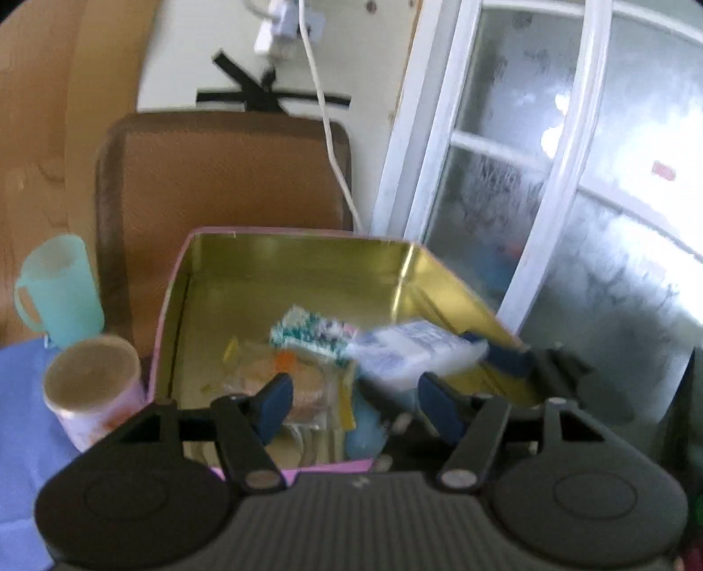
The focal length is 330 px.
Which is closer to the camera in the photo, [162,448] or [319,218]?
[162,448]

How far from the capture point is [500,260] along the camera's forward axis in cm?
46.0

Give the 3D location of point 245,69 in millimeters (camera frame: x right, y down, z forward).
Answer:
(-133, -270, 333)

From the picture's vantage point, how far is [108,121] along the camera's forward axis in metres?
0.257

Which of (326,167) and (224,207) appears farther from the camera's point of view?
(326,167)

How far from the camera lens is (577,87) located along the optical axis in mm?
291

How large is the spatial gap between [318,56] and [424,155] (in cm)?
24.7

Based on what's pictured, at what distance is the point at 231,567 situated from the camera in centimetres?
3.3

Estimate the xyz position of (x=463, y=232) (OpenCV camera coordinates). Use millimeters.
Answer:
(181, -87, 509)

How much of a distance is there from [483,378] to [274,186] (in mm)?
332

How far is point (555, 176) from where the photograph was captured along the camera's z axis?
0.342 m

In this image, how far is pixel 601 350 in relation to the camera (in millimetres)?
334

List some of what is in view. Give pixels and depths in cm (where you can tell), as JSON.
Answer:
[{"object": "green-and-white patterned pouch", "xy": [308, 335], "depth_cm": 30.3}, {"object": "blue cloth", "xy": [18, 397]}]

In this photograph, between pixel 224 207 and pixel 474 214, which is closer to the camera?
pixel 224 207

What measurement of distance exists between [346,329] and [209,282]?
17.0 cm

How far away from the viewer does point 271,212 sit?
41.6cm

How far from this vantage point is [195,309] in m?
0.317

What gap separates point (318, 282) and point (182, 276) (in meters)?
0.175
